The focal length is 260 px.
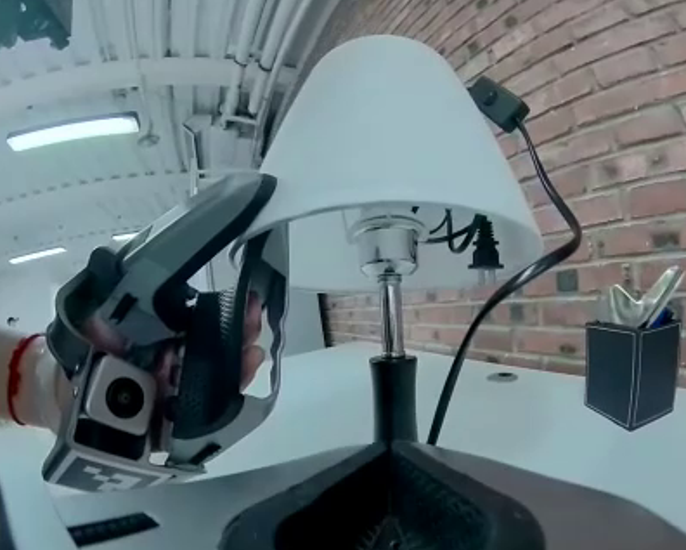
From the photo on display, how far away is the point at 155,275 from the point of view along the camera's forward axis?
117mm

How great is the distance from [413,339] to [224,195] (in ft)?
2.520

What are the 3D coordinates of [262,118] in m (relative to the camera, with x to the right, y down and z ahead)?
(-0.711, -1.336, 2.134)

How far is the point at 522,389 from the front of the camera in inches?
13.53

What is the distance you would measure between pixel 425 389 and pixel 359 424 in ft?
0.531

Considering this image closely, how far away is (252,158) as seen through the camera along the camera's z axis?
2773mm

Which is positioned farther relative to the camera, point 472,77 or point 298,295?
point 298,295

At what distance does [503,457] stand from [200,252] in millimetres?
320

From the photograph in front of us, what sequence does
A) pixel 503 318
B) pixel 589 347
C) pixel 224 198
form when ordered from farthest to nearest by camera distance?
pixel 503 318
pixel 589 347
pixel 224 198

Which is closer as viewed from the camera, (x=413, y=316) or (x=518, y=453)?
(x=518, y=453)

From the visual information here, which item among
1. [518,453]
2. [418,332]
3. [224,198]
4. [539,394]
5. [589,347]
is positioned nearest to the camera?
[224,198]

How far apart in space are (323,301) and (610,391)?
1.328 metres

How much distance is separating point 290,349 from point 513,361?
103.5 cm

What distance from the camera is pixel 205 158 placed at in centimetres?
277.7

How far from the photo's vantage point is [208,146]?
2490mm

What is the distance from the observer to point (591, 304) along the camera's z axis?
325 mm

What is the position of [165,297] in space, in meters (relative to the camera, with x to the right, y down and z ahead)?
(-0.092, 0.009, 0.126)

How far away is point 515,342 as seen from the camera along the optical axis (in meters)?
0.467

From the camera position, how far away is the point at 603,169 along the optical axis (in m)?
0.297

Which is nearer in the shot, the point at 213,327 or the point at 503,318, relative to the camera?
the point at 213,327

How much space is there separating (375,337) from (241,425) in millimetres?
937

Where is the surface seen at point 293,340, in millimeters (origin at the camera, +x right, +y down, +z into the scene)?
(-251, 322, 1281)

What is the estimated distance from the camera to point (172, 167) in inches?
128.06
